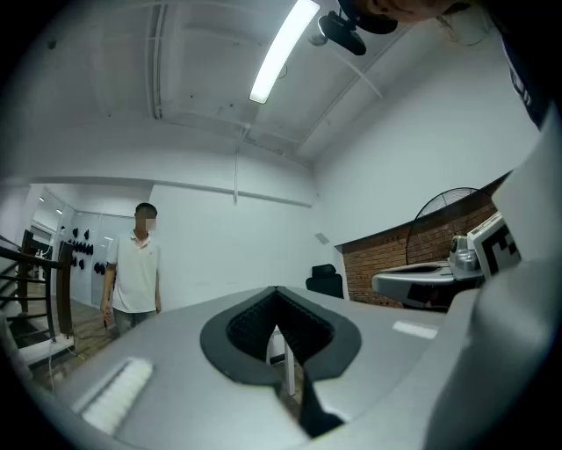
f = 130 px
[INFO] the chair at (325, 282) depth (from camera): 169.1 centimeters
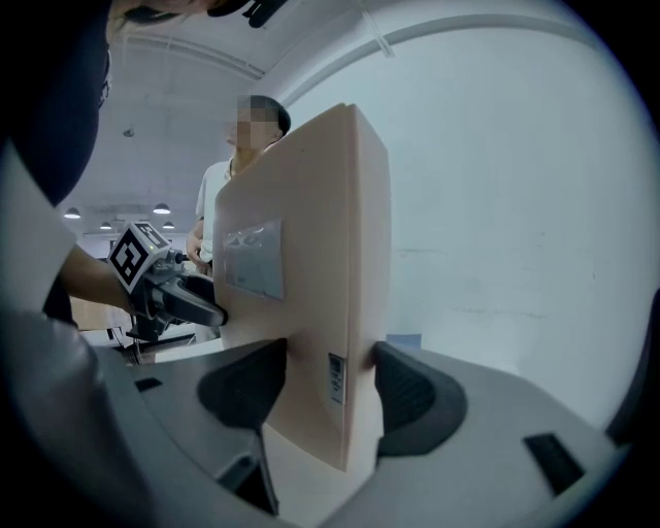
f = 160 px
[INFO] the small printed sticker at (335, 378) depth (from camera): 7.6 centimeters
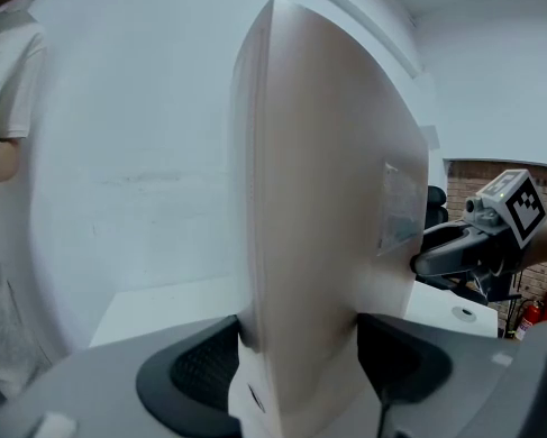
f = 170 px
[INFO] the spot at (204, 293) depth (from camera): 40.0 centimeters
